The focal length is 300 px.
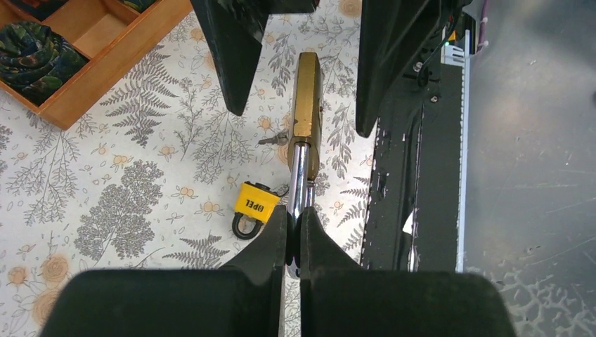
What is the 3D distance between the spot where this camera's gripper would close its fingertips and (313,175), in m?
0.019

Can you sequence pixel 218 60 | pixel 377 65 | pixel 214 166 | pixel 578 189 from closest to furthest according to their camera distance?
pixel 377 65, pixel 218 60, pixel 214 166, pixel 578 189

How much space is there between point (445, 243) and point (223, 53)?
0.345 meters

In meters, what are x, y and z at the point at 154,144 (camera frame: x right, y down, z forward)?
(-0.189, -0.035, 0.391)

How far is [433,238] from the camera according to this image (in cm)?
38.1

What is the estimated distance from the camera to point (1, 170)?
14.48 inches

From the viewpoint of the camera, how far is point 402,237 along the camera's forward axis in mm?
380

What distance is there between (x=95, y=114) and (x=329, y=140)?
31.2cm

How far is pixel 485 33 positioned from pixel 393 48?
435 millimetres

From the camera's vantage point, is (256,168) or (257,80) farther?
(257,80)

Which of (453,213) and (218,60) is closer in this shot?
(218,60)

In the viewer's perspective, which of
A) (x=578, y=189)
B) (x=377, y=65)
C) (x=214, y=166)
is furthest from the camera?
(x=578, y=189)

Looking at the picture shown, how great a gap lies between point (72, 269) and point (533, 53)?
711 mm

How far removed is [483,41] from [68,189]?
24.52 inches

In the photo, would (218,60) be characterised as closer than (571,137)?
Yes

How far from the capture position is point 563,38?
0.485 meters

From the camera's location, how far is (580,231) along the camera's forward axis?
39.8cm

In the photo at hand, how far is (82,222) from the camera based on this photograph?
14.11 inches

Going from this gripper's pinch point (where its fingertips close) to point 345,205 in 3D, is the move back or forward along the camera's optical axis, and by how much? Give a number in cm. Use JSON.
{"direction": "forward", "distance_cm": 23.8}

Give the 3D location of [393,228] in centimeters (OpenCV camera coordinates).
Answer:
(11.9, 7.2, 38.3)

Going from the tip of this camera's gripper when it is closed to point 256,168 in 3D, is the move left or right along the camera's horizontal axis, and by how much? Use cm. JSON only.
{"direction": "left", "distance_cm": 5.4}

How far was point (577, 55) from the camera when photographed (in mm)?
478

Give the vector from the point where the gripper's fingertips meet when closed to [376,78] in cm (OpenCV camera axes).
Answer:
(3.9, -6.3, -0.5)

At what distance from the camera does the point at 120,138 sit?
0.390m

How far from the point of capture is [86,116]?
0.395m

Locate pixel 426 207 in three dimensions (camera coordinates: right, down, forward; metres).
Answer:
(0.165, 0.046, 0.391)

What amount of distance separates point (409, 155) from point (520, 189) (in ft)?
0.520
